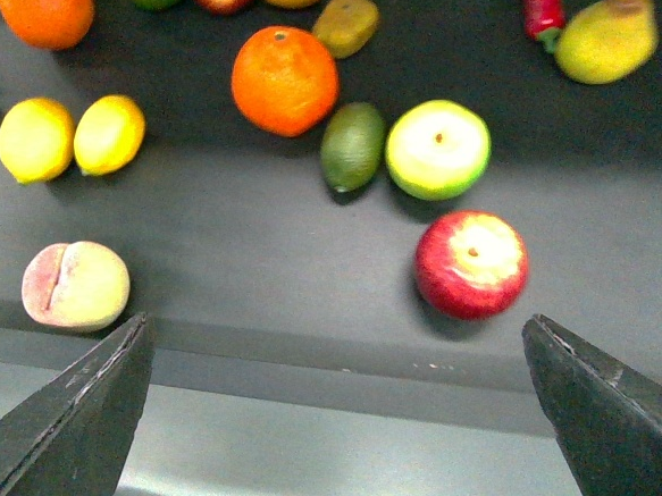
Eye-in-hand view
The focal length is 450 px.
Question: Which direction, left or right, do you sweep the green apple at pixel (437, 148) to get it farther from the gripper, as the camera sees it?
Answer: Right

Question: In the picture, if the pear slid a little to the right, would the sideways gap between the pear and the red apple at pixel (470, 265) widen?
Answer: Yes

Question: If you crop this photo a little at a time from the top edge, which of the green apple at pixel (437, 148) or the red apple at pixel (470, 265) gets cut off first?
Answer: The green apple

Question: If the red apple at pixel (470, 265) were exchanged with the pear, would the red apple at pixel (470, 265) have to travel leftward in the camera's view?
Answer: No

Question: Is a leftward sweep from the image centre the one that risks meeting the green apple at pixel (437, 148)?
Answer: No

